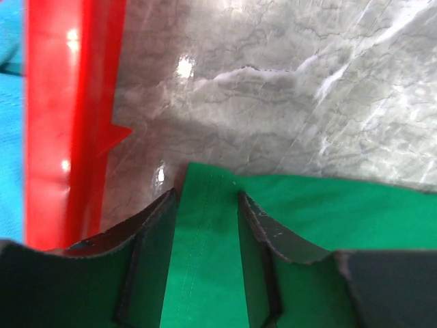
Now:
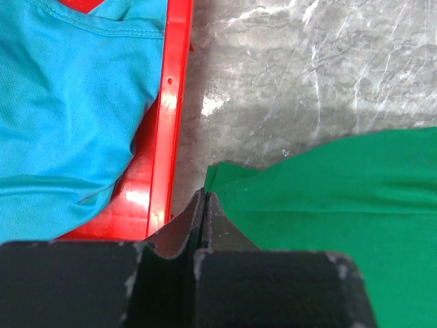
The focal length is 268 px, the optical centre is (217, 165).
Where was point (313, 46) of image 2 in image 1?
[323, 137]
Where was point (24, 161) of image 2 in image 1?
out of view
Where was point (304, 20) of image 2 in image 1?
[318, 97]
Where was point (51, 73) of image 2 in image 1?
out of view
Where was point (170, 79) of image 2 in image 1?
hidden
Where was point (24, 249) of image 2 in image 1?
on the gripper
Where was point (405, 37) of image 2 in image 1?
out of view
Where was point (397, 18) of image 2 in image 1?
out of view
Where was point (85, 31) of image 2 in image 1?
out of view
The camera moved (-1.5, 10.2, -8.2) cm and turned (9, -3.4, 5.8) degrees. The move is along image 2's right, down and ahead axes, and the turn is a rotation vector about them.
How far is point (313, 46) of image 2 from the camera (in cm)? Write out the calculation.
In image 1: (323, 137)
Lens distortion: small
Without the rotation = (323, 137) rotated by (-9, 3.4, -5.8) degrees = (340, 167)
Parallax in y = 167 − 46 = 121 px
Pixels from centre = 167 − 165 = 2 px
Depth = (focal length × move down − pixels from centre × move ahead) / parallax = (268 × 10.2 − 2 × (-8.2)) / 121 = (2733.6 − (-16.4)) / 121 = 2750 / 121 = 22.7 cm
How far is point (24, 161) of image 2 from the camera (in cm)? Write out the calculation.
In image 1: out of view, so can't triangulate
Depth ≈ 21.8 cm
